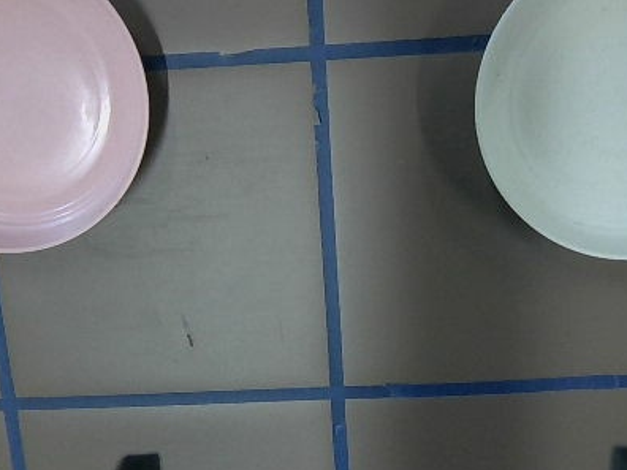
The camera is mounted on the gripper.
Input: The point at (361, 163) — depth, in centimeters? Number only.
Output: 48.4
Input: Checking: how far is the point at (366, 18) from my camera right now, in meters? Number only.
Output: 0.461
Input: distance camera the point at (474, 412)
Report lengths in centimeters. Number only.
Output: 52.4
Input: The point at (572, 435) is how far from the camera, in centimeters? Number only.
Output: 52.4
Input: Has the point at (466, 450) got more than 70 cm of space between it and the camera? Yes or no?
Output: no
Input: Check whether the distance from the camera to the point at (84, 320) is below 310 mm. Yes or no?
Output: no
